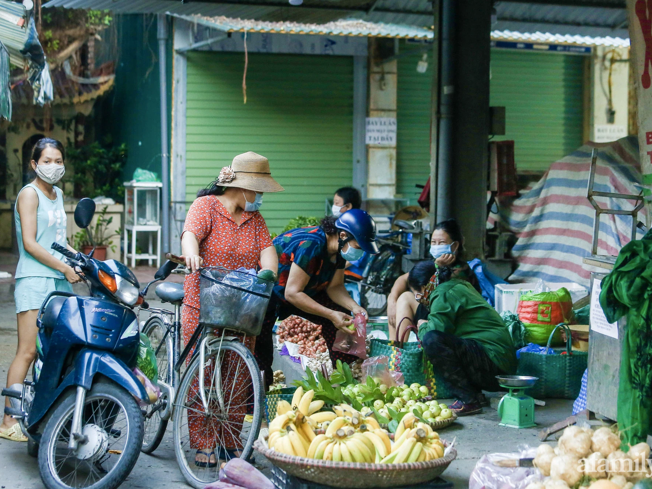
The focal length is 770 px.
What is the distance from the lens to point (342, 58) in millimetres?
13263

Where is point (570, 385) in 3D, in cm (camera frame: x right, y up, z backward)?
(185, -107, -576)

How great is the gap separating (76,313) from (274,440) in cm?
129

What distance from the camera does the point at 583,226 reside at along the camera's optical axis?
337 inches

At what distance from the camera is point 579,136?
47.3 feet

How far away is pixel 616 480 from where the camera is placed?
3180mm

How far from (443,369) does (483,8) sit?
4.22 m

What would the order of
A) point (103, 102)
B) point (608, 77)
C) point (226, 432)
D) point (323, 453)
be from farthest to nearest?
point (103, 102)
point (608, 77)
point (226, 432)
point (323, 453)

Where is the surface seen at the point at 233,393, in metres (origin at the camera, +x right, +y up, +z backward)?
(-0.51, -0.83, -4.26)

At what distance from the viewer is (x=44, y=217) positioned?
472 centimetres

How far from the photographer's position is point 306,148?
523 inches

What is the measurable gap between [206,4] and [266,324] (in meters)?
5.45

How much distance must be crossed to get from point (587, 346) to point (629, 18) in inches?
109

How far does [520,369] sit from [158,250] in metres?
8.89

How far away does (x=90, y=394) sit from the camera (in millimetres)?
3864

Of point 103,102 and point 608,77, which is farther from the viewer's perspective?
point 103,102

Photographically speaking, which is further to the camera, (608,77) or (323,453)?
(608,77)

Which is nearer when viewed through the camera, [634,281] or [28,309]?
[634,281]

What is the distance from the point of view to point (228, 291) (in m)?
3.93

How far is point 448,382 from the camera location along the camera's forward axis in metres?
5.33

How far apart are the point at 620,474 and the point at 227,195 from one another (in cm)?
261

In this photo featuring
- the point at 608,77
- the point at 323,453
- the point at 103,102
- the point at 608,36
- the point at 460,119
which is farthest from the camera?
the point at 103,102

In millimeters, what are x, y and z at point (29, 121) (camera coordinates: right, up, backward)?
(-6165, 2553, -16018)
